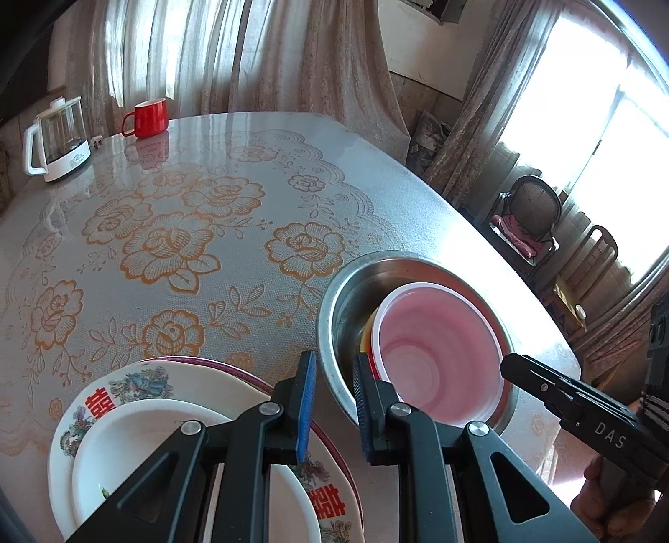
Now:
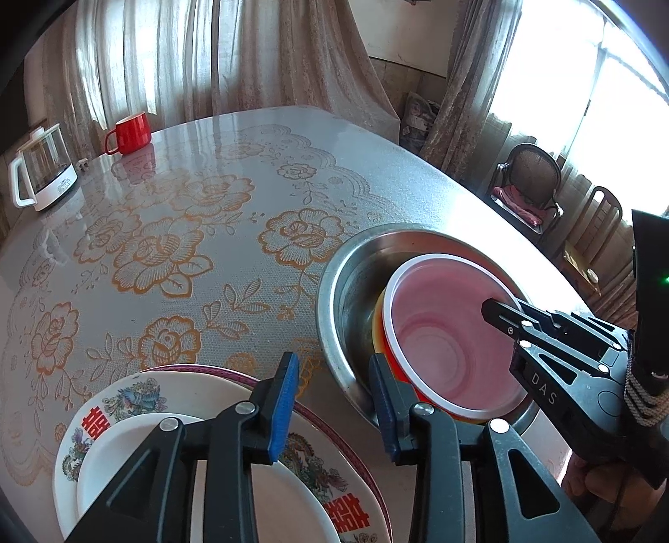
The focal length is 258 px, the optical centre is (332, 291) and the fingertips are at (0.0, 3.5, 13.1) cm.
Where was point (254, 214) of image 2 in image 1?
[263, 221]
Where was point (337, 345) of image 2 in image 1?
[332, 355]
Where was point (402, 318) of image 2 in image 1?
[388, 335]
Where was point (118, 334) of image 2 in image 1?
[123, 320]
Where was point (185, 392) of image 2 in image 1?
[192, 383]
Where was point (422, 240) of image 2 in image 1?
[416, 268]
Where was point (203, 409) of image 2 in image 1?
[208, 400]
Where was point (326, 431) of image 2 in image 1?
[314, 428]
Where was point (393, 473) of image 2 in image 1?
[365, 471]
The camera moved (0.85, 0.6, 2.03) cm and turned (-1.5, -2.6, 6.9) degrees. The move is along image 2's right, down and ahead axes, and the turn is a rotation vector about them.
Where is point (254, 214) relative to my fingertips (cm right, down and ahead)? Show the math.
Same point in image 1: (263, 221)
Lens distortion: small
Without the rotation = (263, 221) rotated by (1.5, 2.6, -6.9) degrees = (267, 223)
Shift in x = 267 - 254 = 13 px
Pixels from centre = 267 - 332 = -65 px
Depth = (focal length * move right - pixels from centre * move ahead) / shift = (258 * 0.85 - (-65) * 2.03) / 13 = (219.3 - (-131.95)) / 13 = 351.25 / 13 = 27.0 cm
Right of the camera ~ -8.7 cm
Down from the camera ~ -8.7 cm
Offset = (right, down, depth) - fingertips = (-8.7, -8.7, 27.0) - (0.0, 3.5, 13.1) = (-8.7, -12.2, 13.9) cm
Between the fingers? no
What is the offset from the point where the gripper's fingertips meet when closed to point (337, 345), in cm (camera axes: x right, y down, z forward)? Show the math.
Same point in image 1: (332, 355)
Lens distortion: small
Without the rotation = (332, 355) rotated by (1.5, 2.6, -6.9) degrees = (351, 347)
Shift in x = 351 - 337 = 14 px
Pixels from centre = 351 - 332 = 19 px
Depth = (focal length * move right - pixels from centre * move ahead) / shift = (258 * 0.85 - 19 * 2.03) / 14 = (219.3 - 38.57) / 14 = 180.73 / 14 = 12.9 cm
Right of the camera = (x - centre x) * depth / focal length = (337 - 332) * 12.9 / 258 = 0.2 cm
Down from the camera = (y - centre y) * depth / focal length = (345 - 291) * 12.9 / 258 = 2.7 cm
Offset = (right, down, depth) - fingertips = (0.2, 2.7, 12.9) - (0.0, 3.5, 13.1) = (0.2, -0.8, -0.2) cm
Between the fingers? yes
